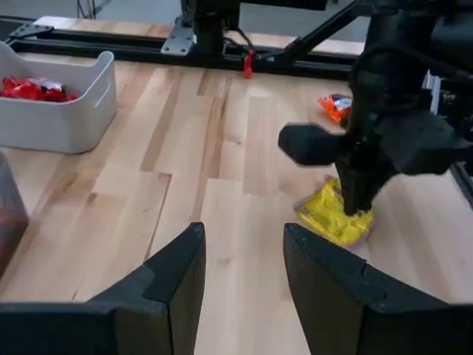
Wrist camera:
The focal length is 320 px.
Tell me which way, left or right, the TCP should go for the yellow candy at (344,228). Right.
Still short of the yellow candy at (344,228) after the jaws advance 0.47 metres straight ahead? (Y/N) N.
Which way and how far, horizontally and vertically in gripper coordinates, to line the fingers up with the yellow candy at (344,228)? 0.124 metres right, 0.106 metres down.
